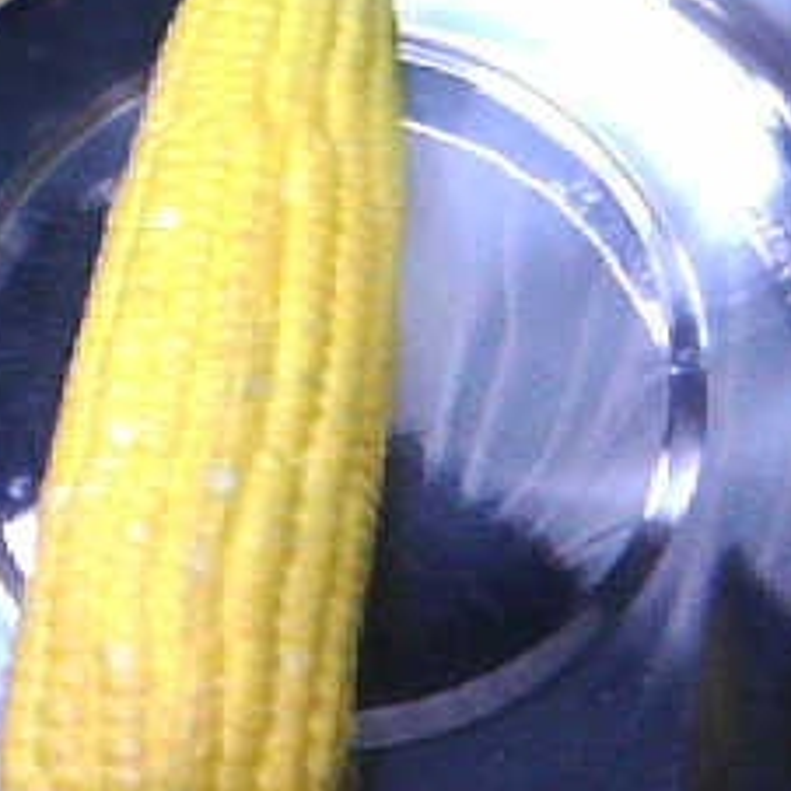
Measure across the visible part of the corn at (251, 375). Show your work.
Physical span ≈ 4.7 cm
Edge pixels: (78, 349), (389, 396)
Span in pixels = √((389 - 78)² + (396 - 349)²) = 315 px
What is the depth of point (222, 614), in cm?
23.2
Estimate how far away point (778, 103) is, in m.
0.290
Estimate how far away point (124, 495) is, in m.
0.242
